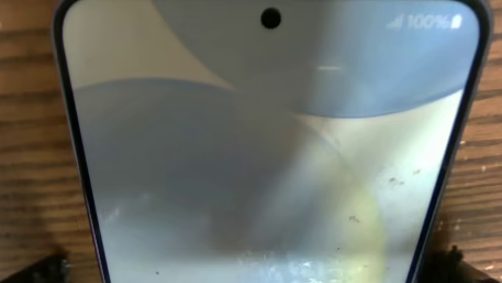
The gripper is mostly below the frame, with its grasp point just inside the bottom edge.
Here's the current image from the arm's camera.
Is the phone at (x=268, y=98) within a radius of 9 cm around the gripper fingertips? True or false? True.
